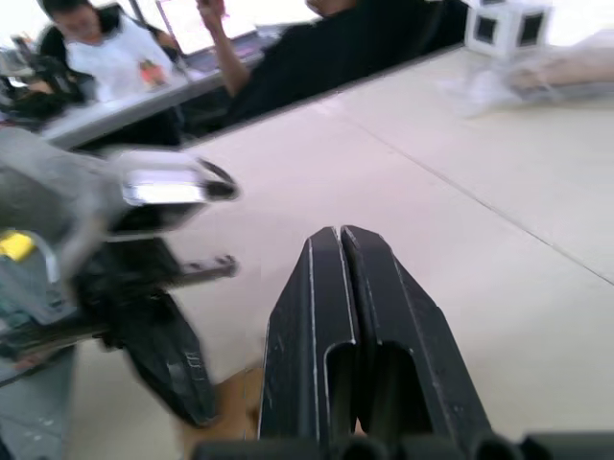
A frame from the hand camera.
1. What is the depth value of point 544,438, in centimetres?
4.9 cm
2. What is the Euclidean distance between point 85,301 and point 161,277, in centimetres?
4.0 cm
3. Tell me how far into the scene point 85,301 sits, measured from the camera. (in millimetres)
190 mm
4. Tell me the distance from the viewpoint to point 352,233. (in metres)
0.083 m
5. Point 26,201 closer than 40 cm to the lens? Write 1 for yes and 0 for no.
1
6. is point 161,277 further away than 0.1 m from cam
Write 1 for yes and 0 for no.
1
